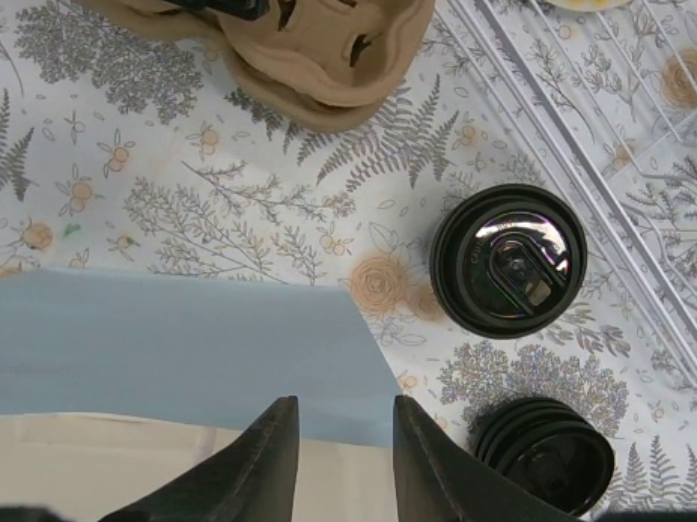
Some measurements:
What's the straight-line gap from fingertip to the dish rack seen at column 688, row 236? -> 40.1 centimeters
